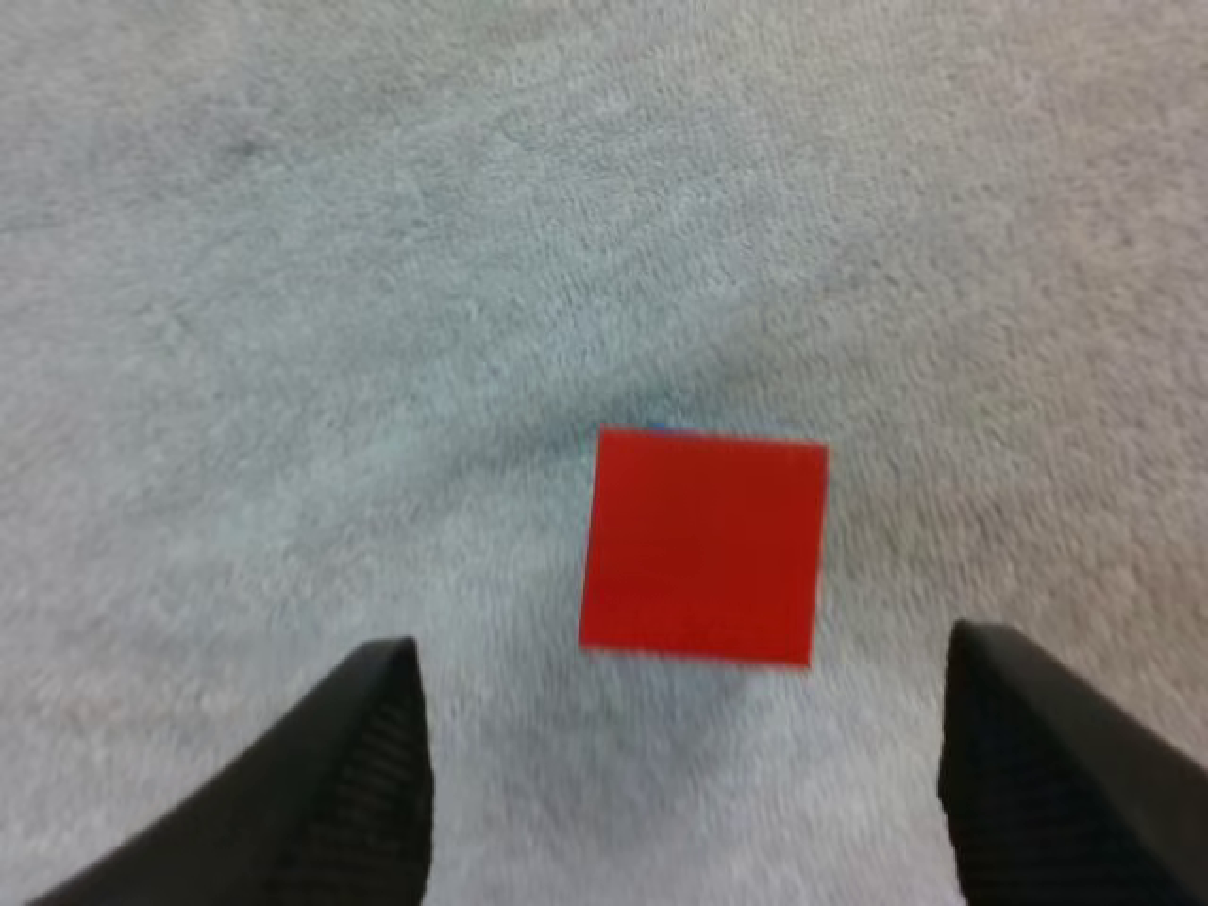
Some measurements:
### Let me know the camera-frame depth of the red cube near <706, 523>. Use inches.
The camera is 7.9 inches from the red cube near <706, 523>.

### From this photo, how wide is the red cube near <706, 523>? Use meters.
Somewhere near 0.040 meters.

